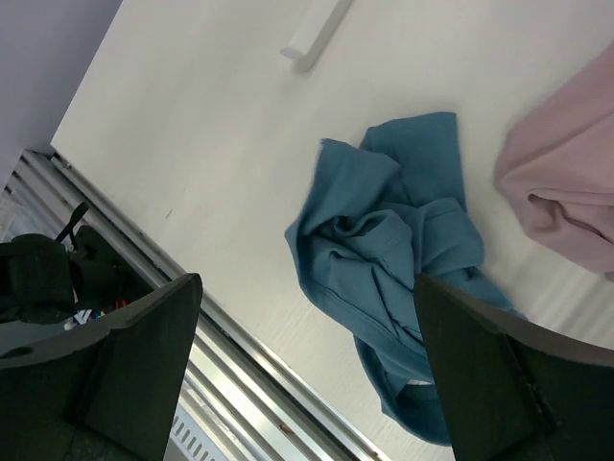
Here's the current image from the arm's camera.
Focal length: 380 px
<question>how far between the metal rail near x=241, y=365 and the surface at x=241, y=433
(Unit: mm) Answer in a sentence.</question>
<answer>My estimate is 71 mm.</answer>
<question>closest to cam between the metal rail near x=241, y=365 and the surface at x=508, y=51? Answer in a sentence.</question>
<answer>That would be the surface at x=508, y=51.</answer>
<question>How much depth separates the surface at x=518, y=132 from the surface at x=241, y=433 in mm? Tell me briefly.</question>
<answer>Just about 86 mm.</answer>
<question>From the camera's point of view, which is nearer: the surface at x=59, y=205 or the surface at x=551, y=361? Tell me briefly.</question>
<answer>The surface at x=551, y=361.</answer>
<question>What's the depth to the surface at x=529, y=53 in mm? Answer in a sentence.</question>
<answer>It's roughly 332 mm from the lens.</answer>
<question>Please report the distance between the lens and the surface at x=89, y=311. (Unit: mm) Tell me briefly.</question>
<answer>518 mm from the camera.</answer>
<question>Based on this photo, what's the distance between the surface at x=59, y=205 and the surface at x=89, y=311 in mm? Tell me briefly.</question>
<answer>172 mm</answer>
